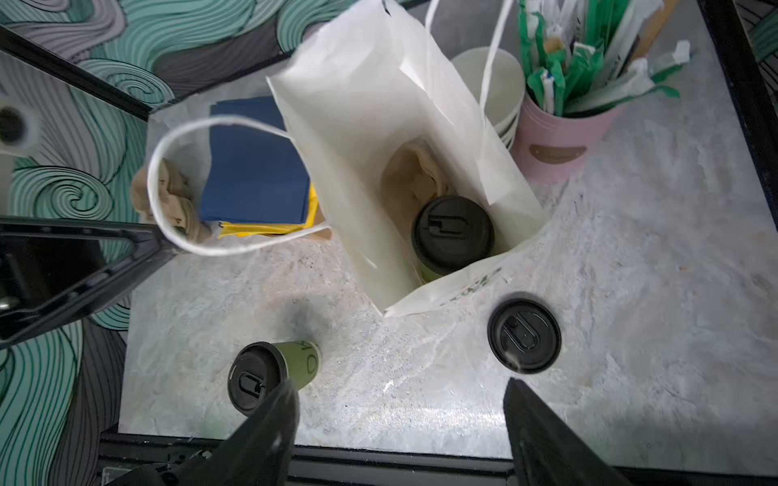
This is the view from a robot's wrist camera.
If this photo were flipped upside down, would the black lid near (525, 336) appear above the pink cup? Yes
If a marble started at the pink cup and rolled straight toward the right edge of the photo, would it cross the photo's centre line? No
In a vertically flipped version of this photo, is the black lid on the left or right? Right
